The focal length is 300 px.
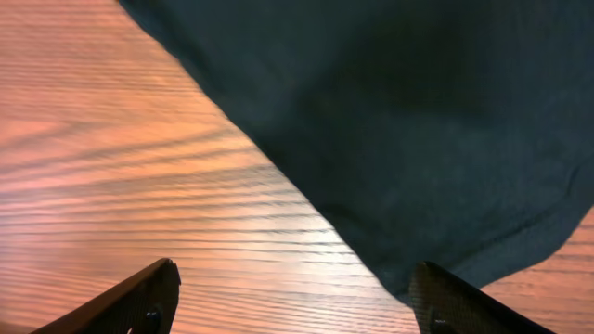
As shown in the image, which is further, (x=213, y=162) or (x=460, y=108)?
(x=213, y=162)

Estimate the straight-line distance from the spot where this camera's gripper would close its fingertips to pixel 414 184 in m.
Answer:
0.10

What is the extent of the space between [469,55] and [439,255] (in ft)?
0.37

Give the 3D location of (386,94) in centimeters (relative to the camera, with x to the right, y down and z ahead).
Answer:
(4.8, -3.7, 15.7)

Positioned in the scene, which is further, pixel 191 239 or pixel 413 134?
pixel 191 239

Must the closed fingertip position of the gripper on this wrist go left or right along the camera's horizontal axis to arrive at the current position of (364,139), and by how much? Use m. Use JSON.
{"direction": "right", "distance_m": 0.039}

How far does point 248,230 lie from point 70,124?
13.4 centimetres

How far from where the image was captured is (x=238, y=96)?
0.556 feet

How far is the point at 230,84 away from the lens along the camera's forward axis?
0.17 metres

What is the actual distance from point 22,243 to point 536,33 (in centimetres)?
35.9

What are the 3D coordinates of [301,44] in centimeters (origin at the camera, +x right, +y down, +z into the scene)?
(0.4, -6.3, 15.6)

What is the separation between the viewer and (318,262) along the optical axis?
0.19m

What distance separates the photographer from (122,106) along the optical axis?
18.3 centimetres

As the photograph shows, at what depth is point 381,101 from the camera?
0.16 metres

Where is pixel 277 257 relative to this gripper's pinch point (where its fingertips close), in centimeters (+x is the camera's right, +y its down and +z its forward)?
(-1.1, 2.6, 10.3)

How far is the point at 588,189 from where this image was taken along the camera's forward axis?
0.506 feet

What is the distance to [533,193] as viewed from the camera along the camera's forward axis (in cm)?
15.9

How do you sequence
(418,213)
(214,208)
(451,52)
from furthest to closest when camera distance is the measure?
(214,208), (418,213), (451,52)

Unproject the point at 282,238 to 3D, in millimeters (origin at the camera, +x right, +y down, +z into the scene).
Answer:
(-8, 47, 193)

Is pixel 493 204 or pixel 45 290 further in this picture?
pixel 45 290

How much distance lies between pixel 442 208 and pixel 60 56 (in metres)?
0.24

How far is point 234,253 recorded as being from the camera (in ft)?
0.67

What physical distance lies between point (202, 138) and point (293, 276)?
108 millimetres

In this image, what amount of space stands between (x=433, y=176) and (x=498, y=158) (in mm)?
33

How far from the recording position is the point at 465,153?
0.522ft

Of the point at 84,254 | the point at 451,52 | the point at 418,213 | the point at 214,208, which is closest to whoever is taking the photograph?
the point at 451,52

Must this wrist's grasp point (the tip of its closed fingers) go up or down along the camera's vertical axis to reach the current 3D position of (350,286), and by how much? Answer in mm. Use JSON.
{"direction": "down", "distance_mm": 44}
